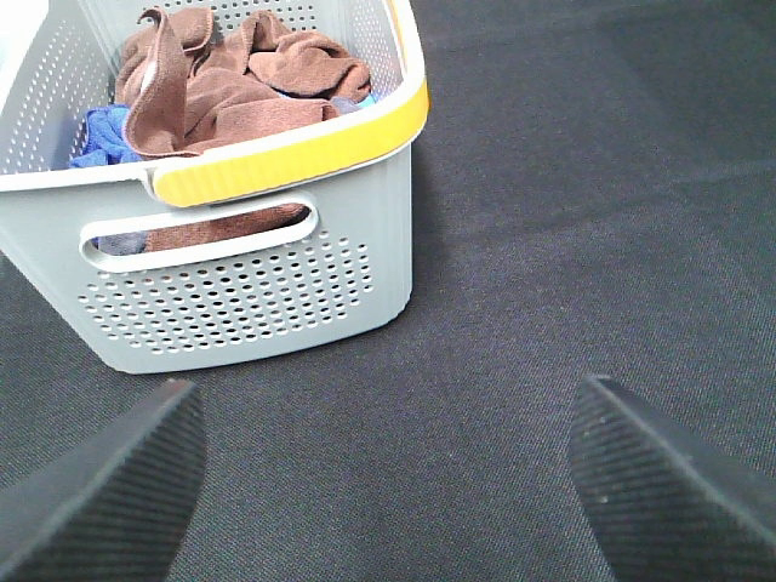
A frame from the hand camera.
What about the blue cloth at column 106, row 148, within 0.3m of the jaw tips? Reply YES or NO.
NO

